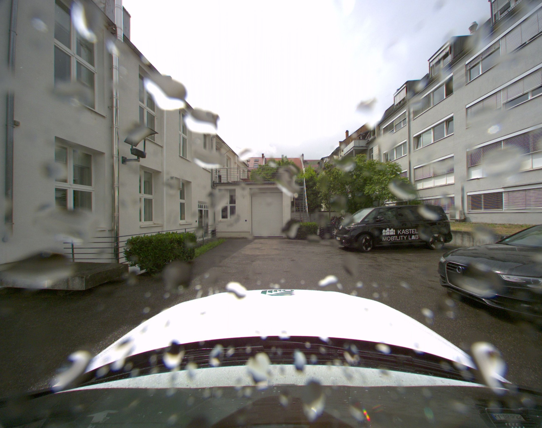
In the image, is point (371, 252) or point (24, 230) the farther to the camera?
point (371, 252)

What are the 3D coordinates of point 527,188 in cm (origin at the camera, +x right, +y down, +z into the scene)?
(1383, -130, 1112)

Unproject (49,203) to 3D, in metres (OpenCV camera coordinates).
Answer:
(-5.57, -0.22, 5.02)

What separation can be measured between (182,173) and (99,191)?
15.6 ft

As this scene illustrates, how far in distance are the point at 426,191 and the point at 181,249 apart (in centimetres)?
2071

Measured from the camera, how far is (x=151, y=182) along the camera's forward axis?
9.40 metres

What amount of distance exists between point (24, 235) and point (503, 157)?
21229 mm

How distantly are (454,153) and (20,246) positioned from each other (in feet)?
74.6

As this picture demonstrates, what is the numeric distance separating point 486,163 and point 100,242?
22.5 m

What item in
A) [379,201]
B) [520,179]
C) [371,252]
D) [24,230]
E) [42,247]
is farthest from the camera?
[379,201]

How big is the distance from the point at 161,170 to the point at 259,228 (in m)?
8.16

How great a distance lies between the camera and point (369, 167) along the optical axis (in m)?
21.4

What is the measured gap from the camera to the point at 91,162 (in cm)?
663

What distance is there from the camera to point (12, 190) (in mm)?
4292

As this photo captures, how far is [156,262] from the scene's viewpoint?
507 cm

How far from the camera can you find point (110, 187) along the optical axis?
6.68 metres

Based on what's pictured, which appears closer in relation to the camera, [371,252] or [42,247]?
[42,247]

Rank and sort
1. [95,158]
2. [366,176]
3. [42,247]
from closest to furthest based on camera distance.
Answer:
[42,247] < [95,158] < [366,176]

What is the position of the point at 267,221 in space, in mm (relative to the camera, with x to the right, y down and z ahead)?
(-566, 635, 15626)

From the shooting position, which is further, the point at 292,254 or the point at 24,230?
the point at 292,254

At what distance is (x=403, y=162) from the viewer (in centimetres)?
2127

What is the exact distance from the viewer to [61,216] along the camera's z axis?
5380mm

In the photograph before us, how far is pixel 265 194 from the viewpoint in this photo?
51.5 feet
